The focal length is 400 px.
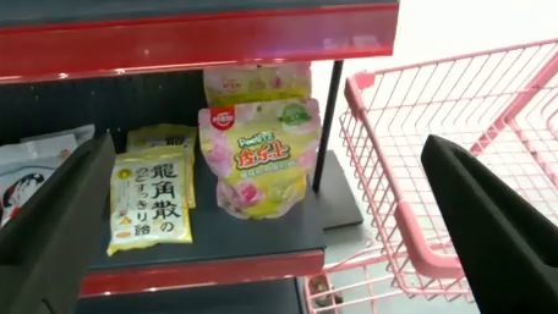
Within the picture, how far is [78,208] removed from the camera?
8.9 cm

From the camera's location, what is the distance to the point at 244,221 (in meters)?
0.700

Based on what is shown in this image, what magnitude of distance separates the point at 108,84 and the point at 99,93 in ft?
0.084

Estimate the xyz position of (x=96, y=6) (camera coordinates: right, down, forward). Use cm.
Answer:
(-14.0, -11.5, 29.3)

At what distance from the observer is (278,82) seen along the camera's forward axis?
26.05 inches

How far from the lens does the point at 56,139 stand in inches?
26.20

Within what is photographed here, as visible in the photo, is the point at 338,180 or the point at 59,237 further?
the point at 338,180

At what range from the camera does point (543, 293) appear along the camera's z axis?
0.249ft

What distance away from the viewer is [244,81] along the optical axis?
63.9 centimetres

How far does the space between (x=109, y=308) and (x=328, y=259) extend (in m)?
0.650

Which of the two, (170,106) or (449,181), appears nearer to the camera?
(449,181)

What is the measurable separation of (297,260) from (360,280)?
0.591 m

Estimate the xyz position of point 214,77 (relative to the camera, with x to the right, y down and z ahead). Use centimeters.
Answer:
(-10.1, -12.4, 62.1)

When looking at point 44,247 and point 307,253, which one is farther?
point 307,253

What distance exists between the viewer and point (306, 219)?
72.3cm

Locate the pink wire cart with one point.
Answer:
(482,124)

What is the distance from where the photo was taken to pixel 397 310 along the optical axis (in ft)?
3.816
